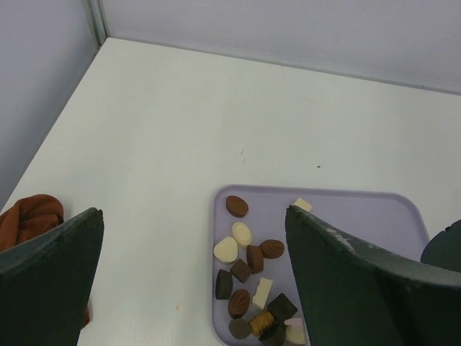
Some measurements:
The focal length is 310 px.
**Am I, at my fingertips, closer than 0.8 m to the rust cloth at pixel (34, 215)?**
Yes.

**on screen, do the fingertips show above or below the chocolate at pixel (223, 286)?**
Above.

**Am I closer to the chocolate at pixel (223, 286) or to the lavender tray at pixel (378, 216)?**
chocolate

